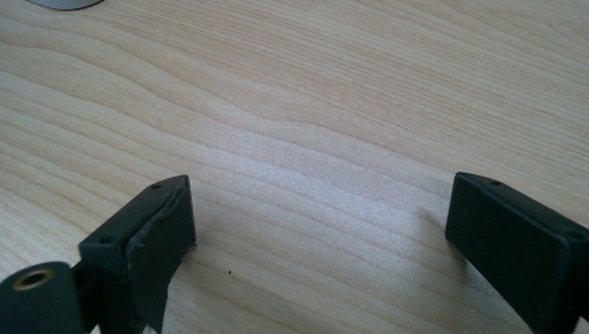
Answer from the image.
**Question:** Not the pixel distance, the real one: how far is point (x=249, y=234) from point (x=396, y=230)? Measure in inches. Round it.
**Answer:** 2 inches

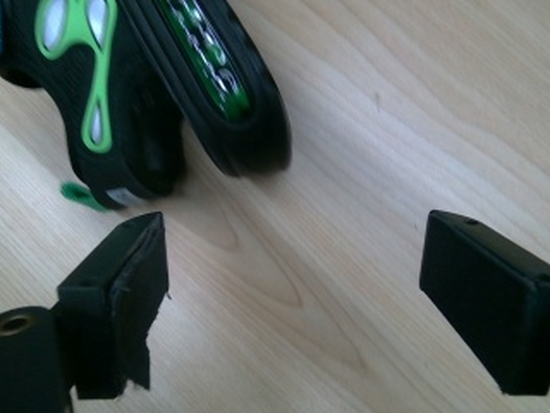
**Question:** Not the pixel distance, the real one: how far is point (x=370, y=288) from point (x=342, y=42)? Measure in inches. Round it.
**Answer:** 5 inches

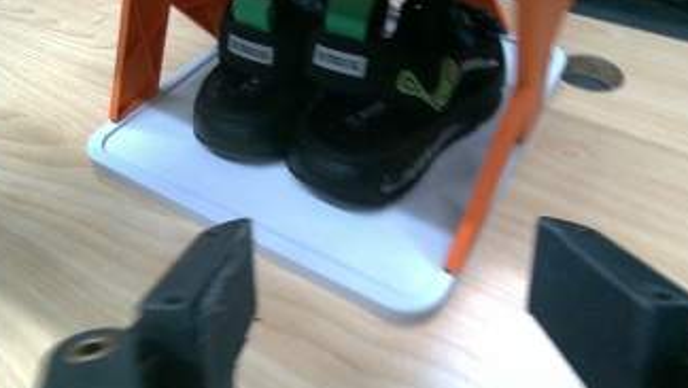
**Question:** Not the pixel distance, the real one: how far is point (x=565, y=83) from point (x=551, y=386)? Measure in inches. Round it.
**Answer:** 9 inches

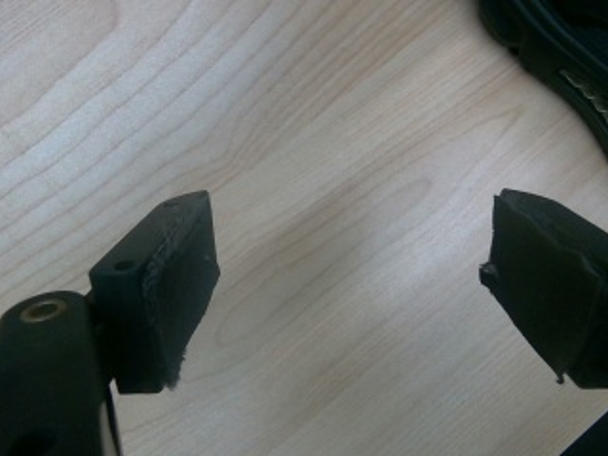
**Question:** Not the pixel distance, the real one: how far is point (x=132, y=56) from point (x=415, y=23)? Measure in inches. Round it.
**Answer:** 4 inches

